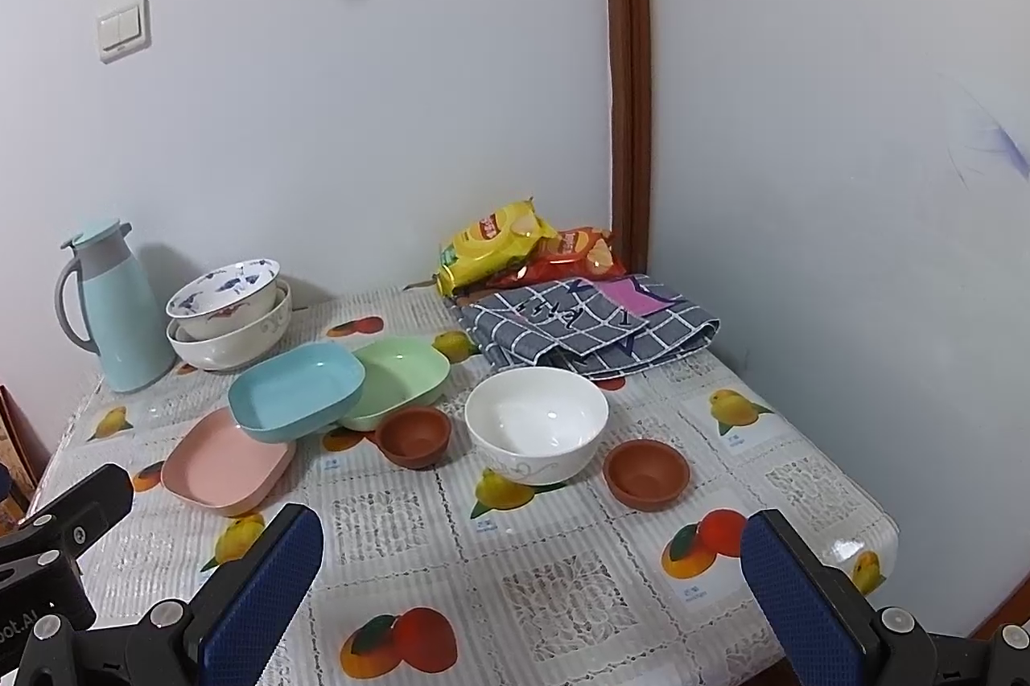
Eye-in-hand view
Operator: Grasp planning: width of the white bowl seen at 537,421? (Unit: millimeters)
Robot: 117 millimeters
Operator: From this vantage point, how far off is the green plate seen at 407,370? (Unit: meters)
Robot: 0.572 meters
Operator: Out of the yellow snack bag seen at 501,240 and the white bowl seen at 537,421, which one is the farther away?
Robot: The yellow snack bag
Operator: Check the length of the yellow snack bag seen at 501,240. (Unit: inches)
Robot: 6.6 inches
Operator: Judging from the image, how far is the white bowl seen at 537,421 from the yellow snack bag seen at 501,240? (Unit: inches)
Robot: 12.5 inches
